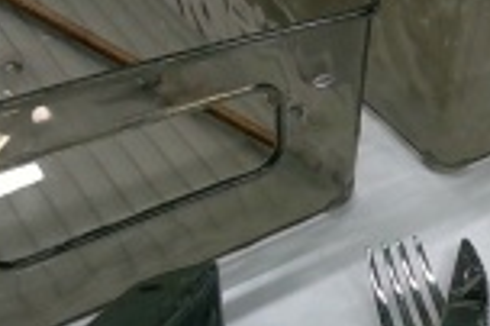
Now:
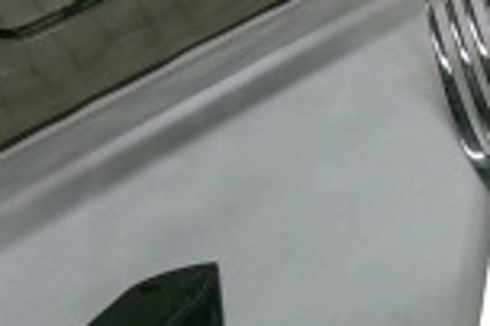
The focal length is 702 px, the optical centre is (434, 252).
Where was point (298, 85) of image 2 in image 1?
[252, 314]
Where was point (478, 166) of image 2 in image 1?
out of view
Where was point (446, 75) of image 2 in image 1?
[382, 308]
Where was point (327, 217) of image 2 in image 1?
out of view
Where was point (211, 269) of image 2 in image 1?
on the gripper
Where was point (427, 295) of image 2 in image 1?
out of view
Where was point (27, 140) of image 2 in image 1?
out of view
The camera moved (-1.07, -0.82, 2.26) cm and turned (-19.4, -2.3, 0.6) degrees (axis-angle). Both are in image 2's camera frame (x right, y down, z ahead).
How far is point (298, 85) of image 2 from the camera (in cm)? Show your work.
Same point in image 1: (252, 314)
Lens distortion: small
Without the rotation = (252, 314) rotated by (19.4, 2.3, -0.6) degrees = (277, 75)
Parallax in x = 277 - 298 = -21 px
Pixels from centre = 277 - 434 = -157 px
Depth = (focal length * move right - pixels from centre * move ahead) / parallax = (702 * (-1.07) - (-157) * 2.26) / (-21) = (-751.14 - (-354.82)) / (-21) = -396.32 / (-21) = 18.9 cm
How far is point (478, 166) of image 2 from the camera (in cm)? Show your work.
Same point in image 1: out of view, so can't triangulate
Estimated depth ~ 18.3 cm
